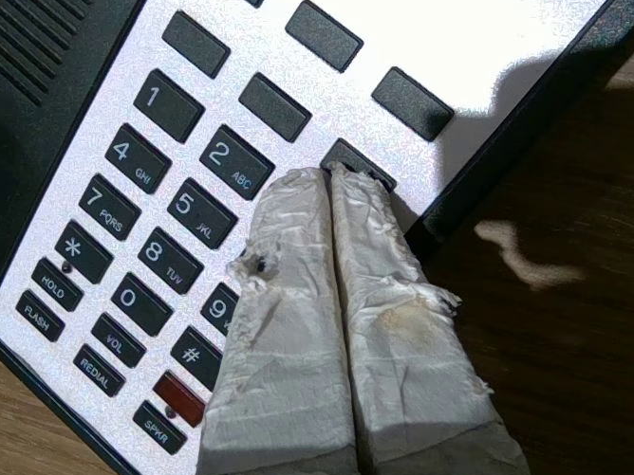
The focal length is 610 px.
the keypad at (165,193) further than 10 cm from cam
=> yes
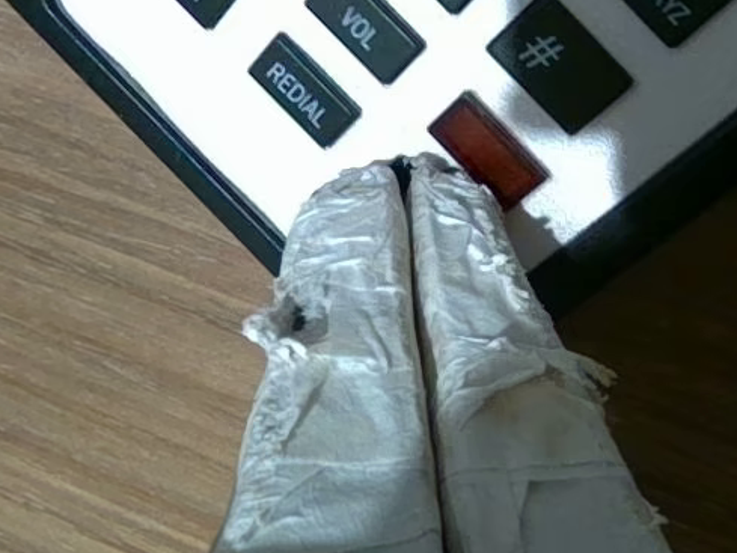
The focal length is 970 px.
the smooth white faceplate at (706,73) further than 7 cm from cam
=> yes
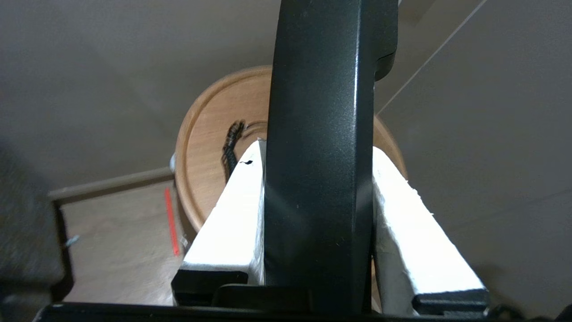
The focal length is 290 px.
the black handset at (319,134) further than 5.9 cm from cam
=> yes
